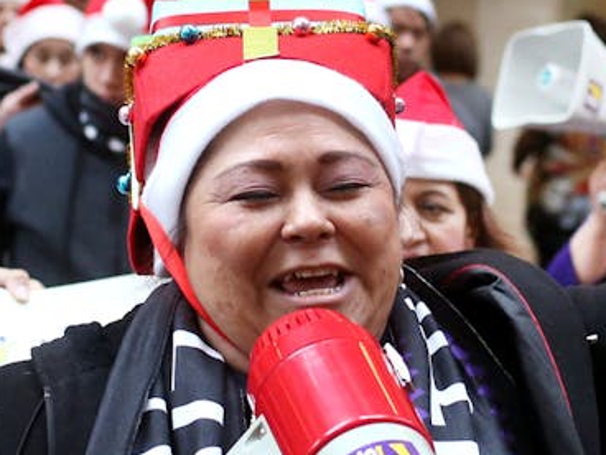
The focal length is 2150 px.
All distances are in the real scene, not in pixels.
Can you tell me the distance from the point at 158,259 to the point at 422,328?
0.32 m

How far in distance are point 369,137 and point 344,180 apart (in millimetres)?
64

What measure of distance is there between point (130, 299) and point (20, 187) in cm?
227

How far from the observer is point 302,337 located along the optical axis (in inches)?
79.8

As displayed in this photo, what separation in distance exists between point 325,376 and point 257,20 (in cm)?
55

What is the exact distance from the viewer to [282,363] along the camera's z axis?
2.01 m

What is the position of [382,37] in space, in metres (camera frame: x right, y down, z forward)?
(0.09, -0.22, 2.43)

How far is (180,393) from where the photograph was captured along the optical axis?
7.55 ft

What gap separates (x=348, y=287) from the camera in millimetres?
2293

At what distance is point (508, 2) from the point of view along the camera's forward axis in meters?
13.4

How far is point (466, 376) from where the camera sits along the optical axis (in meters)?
2.41

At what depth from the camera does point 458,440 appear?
230 cm

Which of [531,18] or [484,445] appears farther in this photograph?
[531,18]

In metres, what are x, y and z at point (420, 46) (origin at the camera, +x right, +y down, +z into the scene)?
(0.51, -0.78, 9.21)

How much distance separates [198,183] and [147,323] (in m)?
0.17

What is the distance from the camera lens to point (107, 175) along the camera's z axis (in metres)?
6.11

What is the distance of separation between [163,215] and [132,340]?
0.14m

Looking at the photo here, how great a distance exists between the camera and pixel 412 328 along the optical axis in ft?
7.91

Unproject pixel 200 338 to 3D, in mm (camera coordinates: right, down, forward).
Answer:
(-113, 122, 2375)
